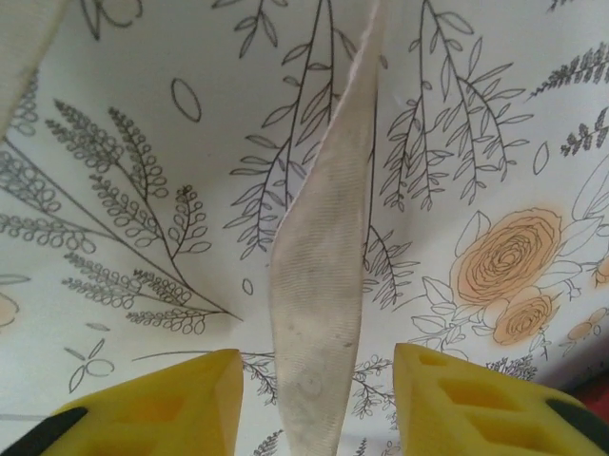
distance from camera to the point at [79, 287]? About 80mm from the camera.
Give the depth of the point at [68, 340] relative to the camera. About 88mm.
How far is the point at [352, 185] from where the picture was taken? 86mm or so.
